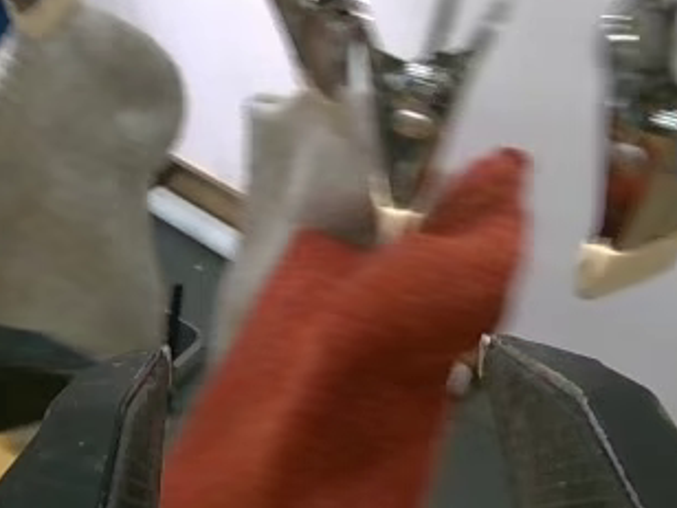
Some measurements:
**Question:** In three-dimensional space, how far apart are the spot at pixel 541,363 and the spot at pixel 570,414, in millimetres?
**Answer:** Straight line: 11 millimetres.

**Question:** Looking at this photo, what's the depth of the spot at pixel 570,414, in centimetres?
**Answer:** I'd estimate 8.3 centimetres.

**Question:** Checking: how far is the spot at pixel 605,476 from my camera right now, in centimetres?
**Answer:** Somewhere near 7.4 centimetres.

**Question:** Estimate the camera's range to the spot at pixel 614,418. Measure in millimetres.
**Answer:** 78 millimetres or so.

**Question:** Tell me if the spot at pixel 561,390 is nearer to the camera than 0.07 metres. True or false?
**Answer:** False

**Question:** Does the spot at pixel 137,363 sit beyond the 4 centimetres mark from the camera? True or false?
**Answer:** True

